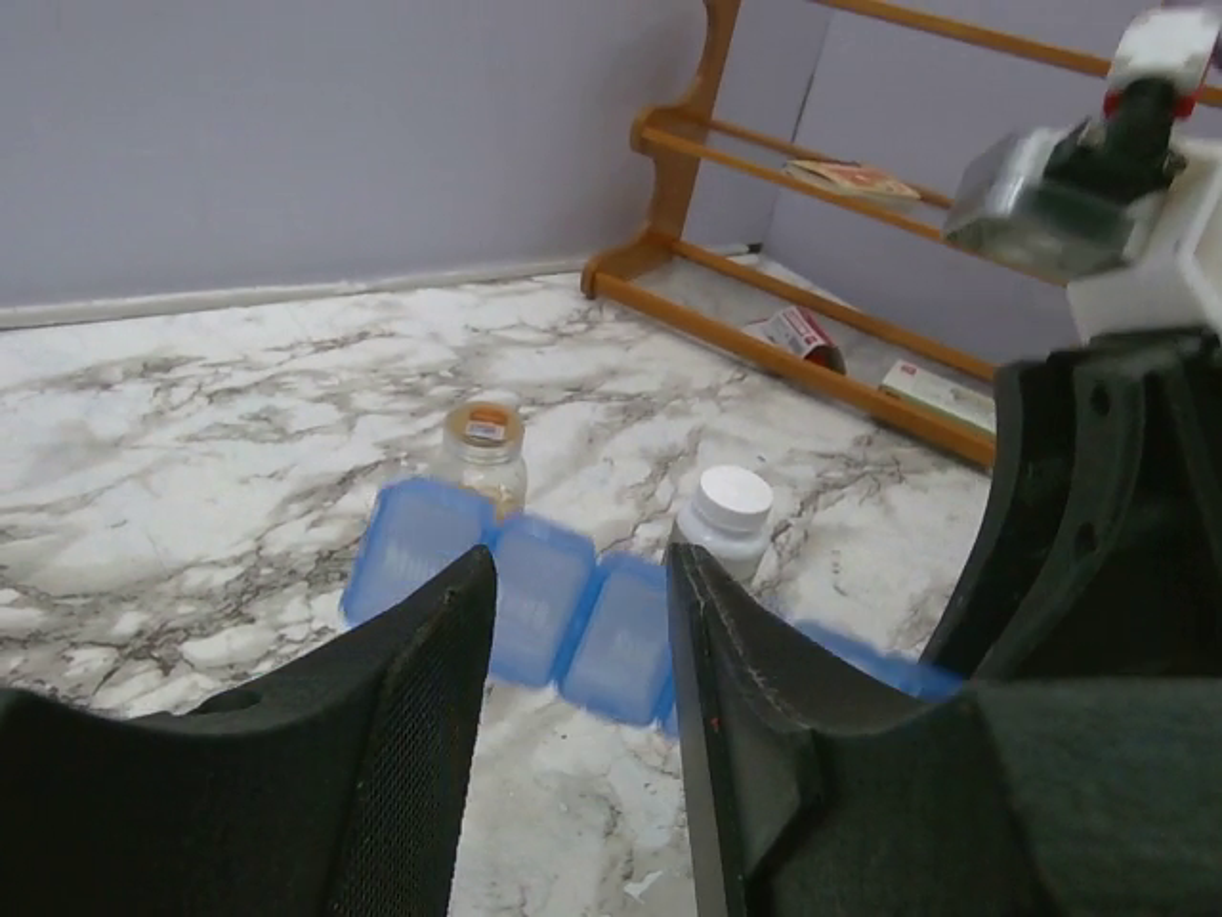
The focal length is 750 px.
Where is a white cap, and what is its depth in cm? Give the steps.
Pixel: (732, 501)
Opposite edges: (696, 487), (770, 509)
Size in the image = √((770 − 696)² + (509 − 487)²) = 77 px
True size ≈ 3.7 cm
Distance from the camera = focal length × true size / size in the image = 750 × 3.7 / 77 = 36.0 cm
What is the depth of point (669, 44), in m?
0.736
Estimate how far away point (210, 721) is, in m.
0.063
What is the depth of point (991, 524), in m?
0.217
